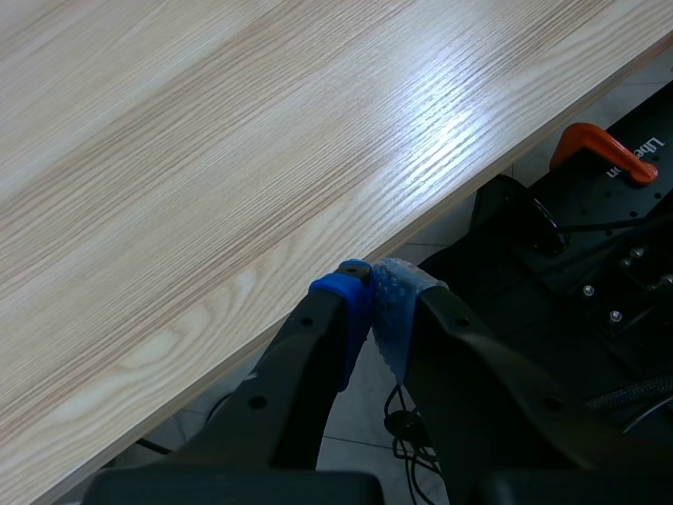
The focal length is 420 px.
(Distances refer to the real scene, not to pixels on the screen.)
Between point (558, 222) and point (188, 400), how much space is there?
0.376 metres

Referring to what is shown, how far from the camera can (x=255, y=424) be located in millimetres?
61

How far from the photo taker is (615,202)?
0.406 metres

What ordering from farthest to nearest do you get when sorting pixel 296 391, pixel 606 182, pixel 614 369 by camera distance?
1. pixel 606 182
2. pixel 614 369
3. pixel 296 391

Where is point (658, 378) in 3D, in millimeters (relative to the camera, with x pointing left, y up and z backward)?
(-249, -91, -319)

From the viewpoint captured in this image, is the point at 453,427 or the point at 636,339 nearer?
the point at 453,427

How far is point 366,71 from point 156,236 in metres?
0.161

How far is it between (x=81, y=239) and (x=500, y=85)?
0.266m

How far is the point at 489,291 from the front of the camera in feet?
1.330

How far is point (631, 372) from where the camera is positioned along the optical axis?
348 mm

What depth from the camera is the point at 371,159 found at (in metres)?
0.226

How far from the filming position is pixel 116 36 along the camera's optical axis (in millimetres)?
332

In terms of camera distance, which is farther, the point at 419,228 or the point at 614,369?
the point at 614,369

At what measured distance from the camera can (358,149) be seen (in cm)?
23.1

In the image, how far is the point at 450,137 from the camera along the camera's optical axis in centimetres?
21.9

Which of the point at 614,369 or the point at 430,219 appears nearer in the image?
the point at 430,219

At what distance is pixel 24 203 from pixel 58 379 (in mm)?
138

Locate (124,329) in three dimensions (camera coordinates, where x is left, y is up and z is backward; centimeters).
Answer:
(11.9, -3.8, -22.6)

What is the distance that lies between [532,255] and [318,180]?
269 mm

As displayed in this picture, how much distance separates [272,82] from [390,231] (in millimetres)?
137

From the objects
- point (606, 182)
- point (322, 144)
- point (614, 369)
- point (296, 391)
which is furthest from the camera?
point (606, 182)

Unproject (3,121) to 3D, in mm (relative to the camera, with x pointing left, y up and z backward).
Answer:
(270, 112, -328)

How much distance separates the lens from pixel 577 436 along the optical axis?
58 mm
